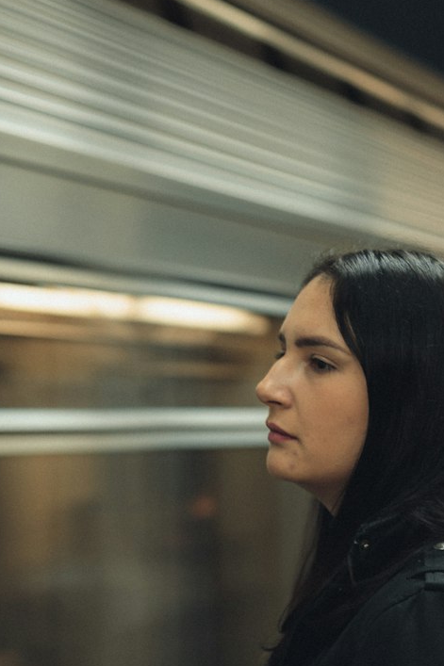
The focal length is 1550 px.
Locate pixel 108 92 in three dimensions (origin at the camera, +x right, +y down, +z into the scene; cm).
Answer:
(-20, -43, 281)

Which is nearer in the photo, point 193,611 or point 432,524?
point 432,524

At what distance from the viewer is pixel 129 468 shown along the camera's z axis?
285cm

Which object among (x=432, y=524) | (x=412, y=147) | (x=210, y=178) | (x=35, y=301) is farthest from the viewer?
(x=412, y=147)

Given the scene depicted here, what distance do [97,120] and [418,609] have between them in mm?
1626

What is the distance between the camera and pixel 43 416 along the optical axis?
2.63 meters

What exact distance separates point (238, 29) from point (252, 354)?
70 centimetres

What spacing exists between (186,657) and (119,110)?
1.06 metres

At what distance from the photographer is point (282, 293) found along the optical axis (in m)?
3.39

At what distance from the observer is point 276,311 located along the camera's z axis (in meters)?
3.38

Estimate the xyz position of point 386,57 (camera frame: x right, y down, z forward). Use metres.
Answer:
(0.45, -0.75, 4.22)

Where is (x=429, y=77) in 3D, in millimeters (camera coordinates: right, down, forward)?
(610, -751, 4554)

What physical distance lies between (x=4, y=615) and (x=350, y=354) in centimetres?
123

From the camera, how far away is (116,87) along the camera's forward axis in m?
2.84

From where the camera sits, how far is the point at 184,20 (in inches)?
125

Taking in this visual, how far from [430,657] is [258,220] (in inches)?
81.9

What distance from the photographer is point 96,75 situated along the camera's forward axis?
2779 millimetres

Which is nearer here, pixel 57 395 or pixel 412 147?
pixel 57 395

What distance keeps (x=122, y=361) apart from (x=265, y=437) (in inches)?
22.5

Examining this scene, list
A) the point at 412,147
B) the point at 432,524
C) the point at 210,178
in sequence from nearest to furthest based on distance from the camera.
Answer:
the point at 432,524 → the point at 210,178 → the point at 412,147

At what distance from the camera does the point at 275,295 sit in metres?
3.37

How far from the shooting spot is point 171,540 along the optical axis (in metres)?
2.99

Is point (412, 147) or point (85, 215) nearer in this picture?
point (85, 215)
